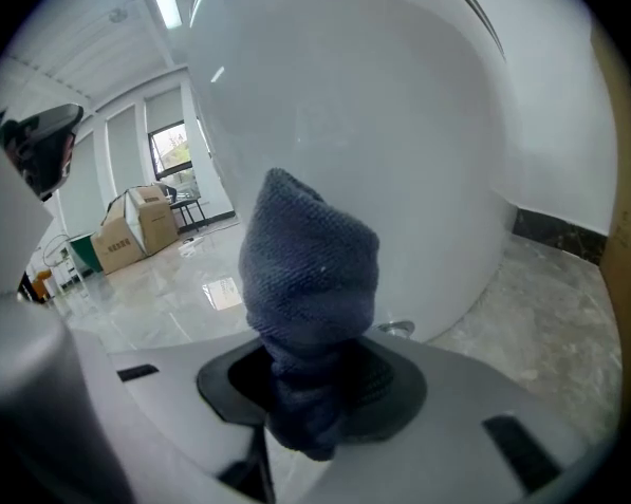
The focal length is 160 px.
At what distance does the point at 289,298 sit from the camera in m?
0.062

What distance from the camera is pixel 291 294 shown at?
0.061 meters

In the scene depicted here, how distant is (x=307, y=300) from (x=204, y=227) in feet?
7.816

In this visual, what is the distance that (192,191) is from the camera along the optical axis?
2141 millimetres

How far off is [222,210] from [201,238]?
4.327ft

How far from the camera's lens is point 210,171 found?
195.1 cm

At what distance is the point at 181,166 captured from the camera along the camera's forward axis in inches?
76.18

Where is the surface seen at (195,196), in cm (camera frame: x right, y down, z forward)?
(-197.9, -91.1, 217.4)

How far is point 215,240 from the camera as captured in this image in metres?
1.023

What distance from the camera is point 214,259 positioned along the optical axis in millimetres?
687

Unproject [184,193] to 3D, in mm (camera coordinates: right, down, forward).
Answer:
(-2161, -948, 2106)

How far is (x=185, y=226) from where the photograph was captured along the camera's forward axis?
2.001 metres

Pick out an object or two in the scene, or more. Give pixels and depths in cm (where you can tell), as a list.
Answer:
- dark blue cloth (309,271): 5.8 cm
- toilet (393,140)
